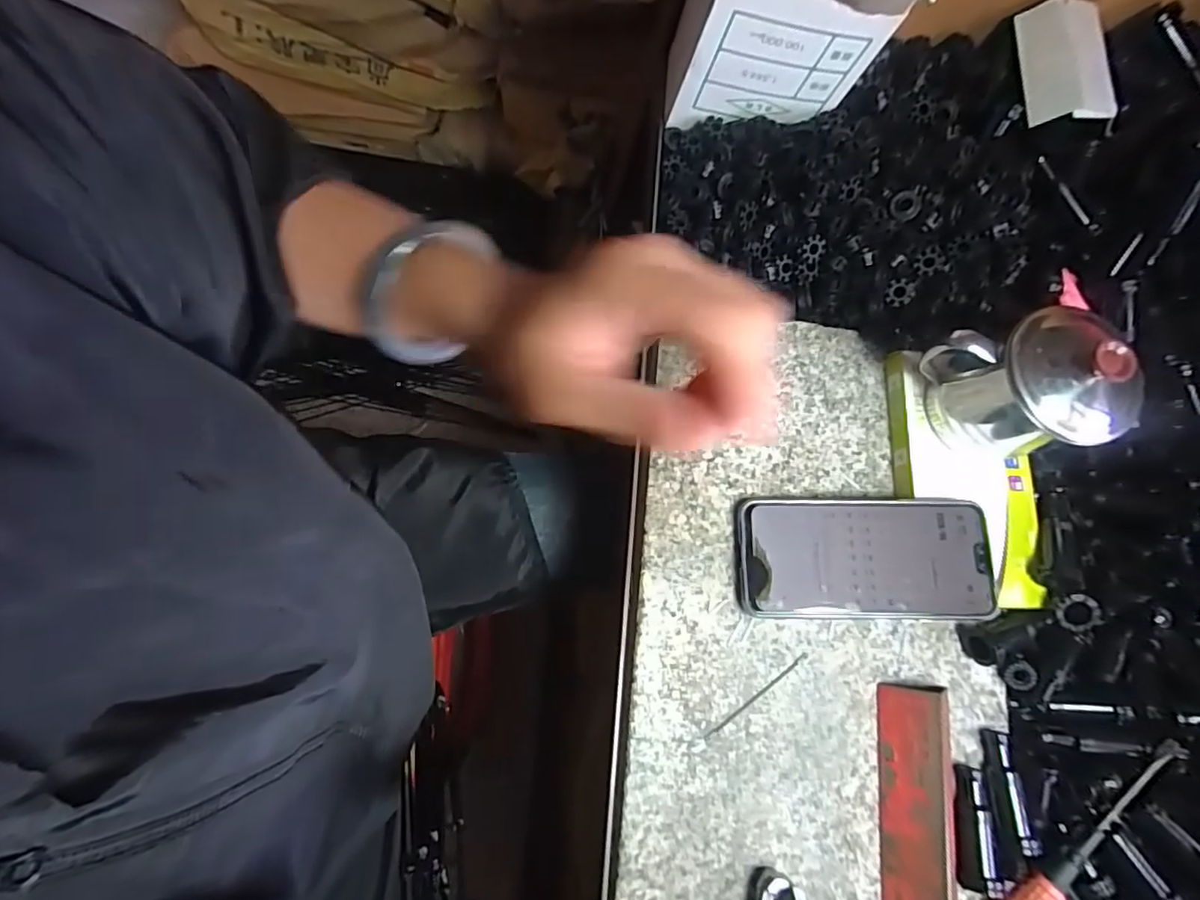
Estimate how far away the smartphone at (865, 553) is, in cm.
37.0
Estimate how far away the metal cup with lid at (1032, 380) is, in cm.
35.4
